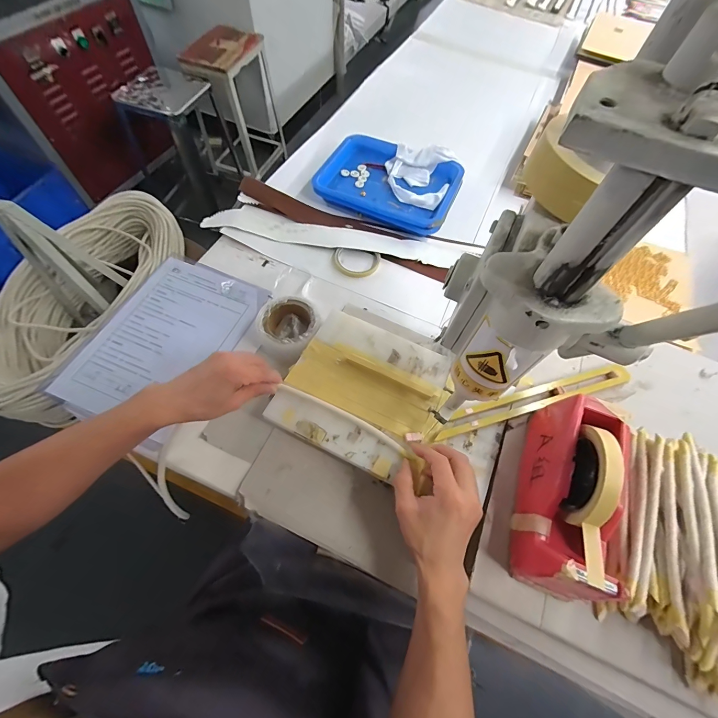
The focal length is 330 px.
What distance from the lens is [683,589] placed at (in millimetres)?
321

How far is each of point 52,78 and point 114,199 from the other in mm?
698

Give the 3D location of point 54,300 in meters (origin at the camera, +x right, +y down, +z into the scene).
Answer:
(-0.738, -0.141, 0.807)

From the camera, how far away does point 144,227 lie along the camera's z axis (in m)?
0.939

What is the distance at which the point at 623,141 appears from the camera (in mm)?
132

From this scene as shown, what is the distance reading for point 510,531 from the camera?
390mm

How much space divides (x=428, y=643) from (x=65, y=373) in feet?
1.973

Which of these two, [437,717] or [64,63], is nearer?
[437,717]

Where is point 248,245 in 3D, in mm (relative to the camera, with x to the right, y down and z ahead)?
(-213, -220, 645)

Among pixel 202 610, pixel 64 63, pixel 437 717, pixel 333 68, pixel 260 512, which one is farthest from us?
pixel 333 68

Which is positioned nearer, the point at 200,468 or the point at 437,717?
the point at 437,717

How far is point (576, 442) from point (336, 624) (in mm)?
428

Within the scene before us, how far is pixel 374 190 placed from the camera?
0.712 meters

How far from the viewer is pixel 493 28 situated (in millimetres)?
1121

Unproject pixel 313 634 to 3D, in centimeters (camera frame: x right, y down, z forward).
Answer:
(-6.4, 38.8, 46.9)

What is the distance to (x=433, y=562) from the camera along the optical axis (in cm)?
34.1

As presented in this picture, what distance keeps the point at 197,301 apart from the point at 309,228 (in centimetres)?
25.8

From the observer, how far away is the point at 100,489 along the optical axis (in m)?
0.663

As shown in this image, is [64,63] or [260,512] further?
[64,63]

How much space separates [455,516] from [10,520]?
43.8cm

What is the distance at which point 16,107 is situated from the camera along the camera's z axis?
42.10 inches

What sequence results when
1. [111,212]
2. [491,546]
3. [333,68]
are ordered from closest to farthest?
[491,546] → [111,212] → [333,68]

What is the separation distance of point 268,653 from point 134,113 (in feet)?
5.497
